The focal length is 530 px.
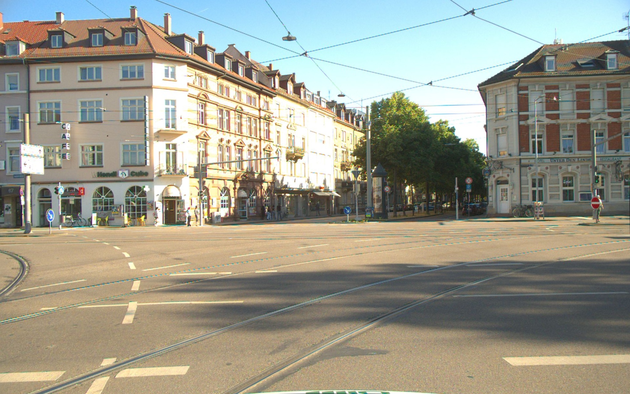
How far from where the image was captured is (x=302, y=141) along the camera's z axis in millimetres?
74128

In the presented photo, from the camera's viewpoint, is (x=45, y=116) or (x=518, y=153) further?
(x=45, y=116)

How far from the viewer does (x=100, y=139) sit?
47387 mm

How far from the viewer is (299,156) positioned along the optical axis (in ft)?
235

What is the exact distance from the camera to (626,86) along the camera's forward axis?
44296 mm

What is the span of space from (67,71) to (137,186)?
11.7 m

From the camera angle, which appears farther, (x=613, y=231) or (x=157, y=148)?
(x=157, y=148)

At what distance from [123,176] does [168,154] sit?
14.0 ft

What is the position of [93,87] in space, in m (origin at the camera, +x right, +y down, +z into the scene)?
(-20.26, -9.06, 47.39)

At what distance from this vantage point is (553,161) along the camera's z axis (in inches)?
1751

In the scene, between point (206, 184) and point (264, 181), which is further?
point (264, 181)

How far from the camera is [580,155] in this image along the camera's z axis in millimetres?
44228

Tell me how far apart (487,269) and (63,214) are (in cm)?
4505

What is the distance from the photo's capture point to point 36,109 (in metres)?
47.9

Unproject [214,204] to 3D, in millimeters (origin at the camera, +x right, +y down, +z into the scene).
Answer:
(-10450, 967, 52440)

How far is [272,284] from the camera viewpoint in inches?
374

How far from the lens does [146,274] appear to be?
11435 mm

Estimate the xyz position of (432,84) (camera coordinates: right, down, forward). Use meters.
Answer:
(3.96, -3.66, 18.58)

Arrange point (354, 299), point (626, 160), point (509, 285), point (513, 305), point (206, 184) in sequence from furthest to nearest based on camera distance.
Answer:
point (206, 184) → point (626, 160) → point (509, 285) → point (354, 299) → point (513, 305)

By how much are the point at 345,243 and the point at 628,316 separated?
11.7m

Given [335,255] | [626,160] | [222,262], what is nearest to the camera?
[222,262]

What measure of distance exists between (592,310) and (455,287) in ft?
7.53

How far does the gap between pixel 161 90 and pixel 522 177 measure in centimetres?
3210
